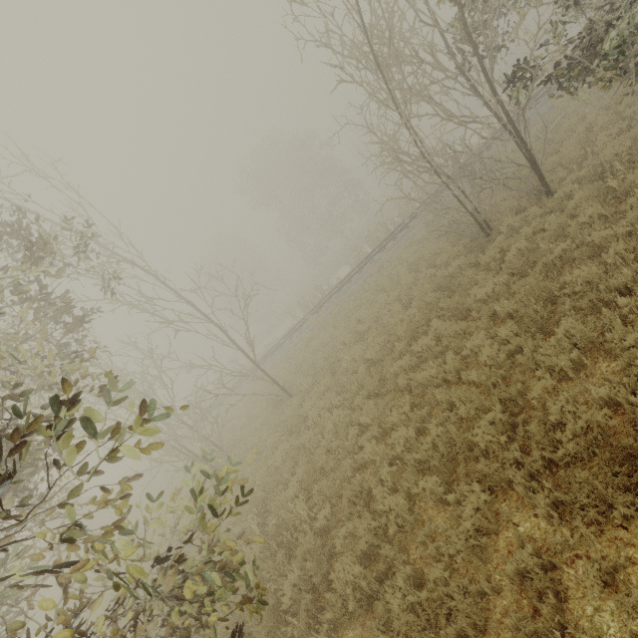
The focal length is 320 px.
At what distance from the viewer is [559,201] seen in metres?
8.78

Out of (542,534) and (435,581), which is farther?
(435,581)

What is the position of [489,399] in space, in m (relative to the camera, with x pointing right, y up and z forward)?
(3.08, -1.45, 5.75)

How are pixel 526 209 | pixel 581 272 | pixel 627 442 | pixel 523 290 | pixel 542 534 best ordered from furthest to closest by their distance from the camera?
pixel 526 209 → pixel 523 290 → pixel 581 272 → pixel 542 534 → pixel 627 442

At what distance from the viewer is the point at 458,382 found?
23.2 ft

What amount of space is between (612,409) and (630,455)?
0.53 m

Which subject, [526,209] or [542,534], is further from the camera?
[526,209]

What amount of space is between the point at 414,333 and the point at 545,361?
429 centimetres

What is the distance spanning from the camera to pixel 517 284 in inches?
288

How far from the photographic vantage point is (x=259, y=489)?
398 inches

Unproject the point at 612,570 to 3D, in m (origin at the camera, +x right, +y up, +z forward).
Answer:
(2.85, -2.44, 3.09)

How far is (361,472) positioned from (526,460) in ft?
12.5

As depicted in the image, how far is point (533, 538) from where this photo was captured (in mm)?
3900

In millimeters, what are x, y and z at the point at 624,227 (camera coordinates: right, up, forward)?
(5526, 1650, 5770)

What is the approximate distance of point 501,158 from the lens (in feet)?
49.4

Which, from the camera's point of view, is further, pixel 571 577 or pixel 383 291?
pixel 383 291

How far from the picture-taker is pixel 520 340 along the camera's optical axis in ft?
19.6

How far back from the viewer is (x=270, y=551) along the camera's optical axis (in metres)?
7.05

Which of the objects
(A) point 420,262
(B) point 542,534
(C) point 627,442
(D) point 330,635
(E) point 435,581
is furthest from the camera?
(A) point 420,262

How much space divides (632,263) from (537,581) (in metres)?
5.55

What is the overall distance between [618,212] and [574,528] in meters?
6.39

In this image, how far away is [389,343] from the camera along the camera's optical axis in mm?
10852
